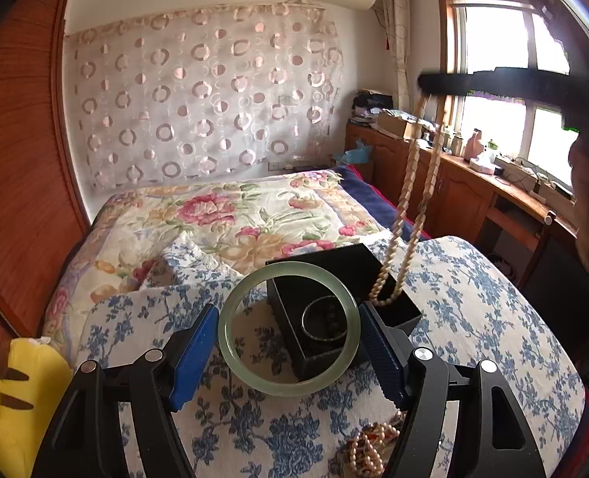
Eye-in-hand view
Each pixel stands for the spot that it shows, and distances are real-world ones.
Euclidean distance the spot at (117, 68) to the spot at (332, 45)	1.8 m
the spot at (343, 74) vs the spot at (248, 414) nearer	the spot at (248, 414)
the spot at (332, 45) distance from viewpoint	1.6 m
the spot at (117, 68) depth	1.1 m
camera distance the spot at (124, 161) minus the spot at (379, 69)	-0.3 m
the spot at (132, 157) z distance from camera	1.6 m
